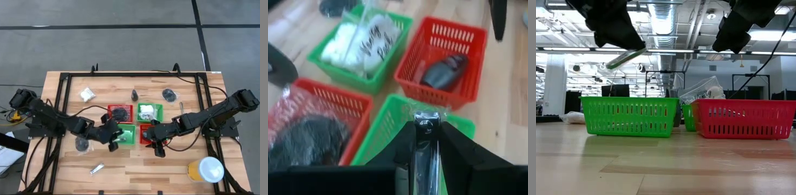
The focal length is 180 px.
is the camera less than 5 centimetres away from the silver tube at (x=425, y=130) No.
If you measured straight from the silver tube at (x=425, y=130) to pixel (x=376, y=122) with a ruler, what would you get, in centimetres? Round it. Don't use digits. Twelve centimetres.
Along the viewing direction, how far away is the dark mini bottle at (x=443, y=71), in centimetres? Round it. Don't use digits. Twenty-six centimetres.
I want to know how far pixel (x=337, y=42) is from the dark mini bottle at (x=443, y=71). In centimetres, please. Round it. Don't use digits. Seventeen centimetres.
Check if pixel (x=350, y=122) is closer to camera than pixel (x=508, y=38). Yes.
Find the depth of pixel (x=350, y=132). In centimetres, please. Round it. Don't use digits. Twenty-five centimetres.
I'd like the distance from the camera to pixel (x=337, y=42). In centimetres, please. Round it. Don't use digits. Twenty-eight centimetres.
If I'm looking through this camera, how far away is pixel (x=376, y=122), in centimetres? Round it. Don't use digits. Twenty-one centimetres.
